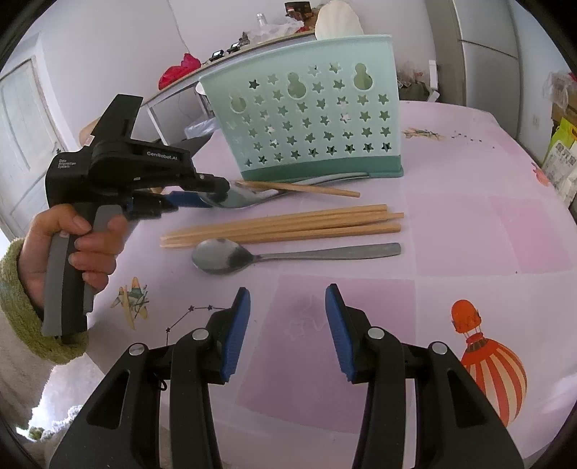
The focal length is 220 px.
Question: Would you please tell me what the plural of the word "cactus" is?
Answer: Cacti or cactuses

Question: Which is nearer in depth, the green holder at (x=307, y=115) or the pink tabletop at (x=469, y=224)?
Answer: the pink tabletop

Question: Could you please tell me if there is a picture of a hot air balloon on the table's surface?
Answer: Yes, there is a hot air balloon picture on the table.

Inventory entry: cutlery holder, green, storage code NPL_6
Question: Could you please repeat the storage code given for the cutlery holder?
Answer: NPL_6

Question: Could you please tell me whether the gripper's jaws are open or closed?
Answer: Open

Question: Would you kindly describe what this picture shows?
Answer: A gripper with dark jaws faces a pink table holding spoons, chopsticks and a green perforated holder, while a hand grips a black tool handle on the left.

